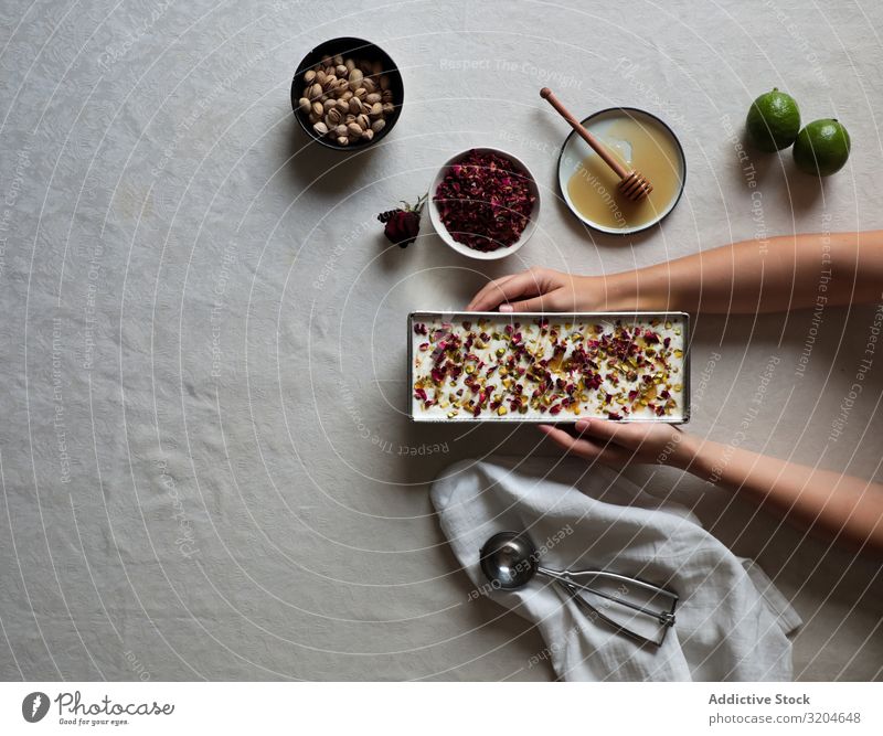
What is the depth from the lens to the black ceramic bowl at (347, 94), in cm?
81.0
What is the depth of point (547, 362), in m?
0.76
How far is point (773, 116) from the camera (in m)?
0.83
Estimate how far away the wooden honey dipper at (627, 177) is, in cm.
82.7
